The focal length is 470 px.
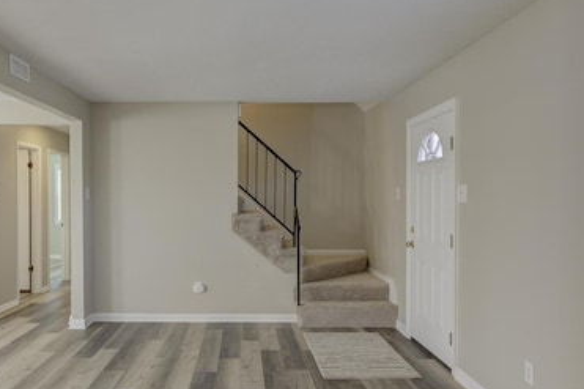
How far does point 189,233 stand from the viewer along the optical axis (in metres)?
5.24

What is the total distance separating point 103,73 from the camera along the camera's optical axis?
3896 mm

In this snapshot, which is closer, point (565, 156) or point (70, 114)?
point (565, 156)

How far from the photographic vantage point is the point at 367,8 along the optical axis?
8.71 ft

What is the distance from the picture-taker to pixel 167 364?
3893 mm

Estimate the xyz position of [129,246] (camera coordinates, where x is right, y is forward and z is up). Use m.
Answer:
(-1.85, 5.20, -0.59)

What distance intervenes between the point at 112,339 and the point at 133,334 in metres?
0.23

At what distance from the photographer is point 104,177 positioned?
17.0ft

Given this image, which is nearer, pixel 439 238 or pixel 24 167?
pixel 439 238

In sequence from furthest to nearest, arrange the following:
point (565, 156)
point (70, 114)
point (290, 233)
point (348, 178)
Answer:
1. point (348, 178)
2. point (290, 233)
3. point (70, 114)
4. point (565, 156)

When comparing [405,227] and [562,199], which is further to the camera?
[405,227]

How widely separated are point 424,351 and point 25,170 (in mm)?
5811

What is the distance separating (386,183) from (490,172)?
229 cm

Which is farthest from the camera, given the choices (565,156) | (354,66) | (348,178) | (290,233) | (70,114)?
(348,178)

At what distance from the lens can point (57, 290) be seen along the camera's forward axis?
6.89 metres

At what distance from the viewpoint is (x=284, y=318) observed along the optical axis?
5281mm

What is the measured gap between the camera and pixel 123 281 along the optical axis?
520 cm

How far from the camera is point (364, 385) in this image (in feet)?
11.6

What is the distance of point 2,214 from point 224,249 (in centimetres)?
275

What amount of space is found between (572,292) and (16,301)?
6.02 meters

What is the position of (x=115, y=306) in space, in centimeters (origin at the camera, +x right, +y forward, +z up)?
(-202, 521, -127)

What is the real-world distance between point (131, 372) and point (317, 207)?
12.2 feet

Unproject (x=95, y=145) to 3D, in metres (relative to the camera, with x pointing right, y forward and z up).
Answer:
(-2.26, 5.19, 0.56)
